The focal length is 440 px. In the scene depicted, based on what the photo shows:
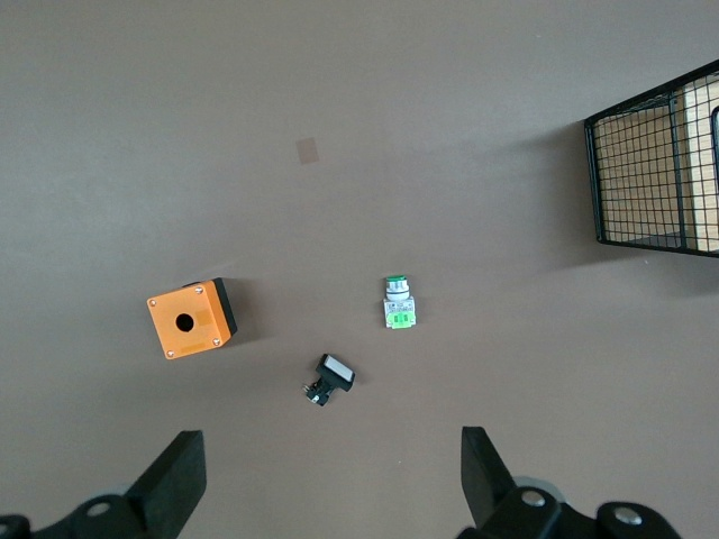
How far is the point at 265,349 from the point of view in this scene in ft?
1.895

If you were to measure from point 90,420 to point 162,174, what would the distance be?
35.2 cm

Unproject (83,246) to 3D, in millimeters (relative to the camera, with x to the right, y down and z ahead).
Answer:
(-361, -36, 558)

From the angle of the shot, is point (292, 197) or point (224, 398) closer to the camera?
point (292, 197)

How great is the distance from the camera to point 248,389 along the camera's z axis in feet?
1.922

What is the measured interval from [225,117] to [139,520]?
51.0 centimetres

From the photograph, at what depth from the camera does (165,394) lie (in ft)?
1.925

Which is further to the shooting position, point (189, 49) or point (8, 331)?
point (8, 331)

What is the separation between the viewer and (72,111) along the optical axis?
0.534 m

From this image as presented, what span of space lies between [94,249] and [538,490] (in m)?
0.603

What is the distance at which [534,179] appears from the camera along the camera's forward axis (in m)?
0.544

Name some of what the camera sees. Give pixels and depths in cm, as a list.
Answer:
- black-and-white switch [330, 378]: 55.2 cm
- green-capped switch [397, 305]: 54.4 cm

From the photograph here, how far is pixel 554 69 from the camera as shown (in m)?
0.525

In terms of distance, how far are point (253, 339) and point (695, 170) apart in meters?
0.514

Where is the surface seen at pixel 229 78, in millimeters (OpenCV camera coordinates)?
(-162, -240, 528)

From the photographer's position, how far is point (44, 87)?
1.739 ft

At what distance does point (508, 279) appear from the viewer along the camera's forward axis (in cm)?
56.2
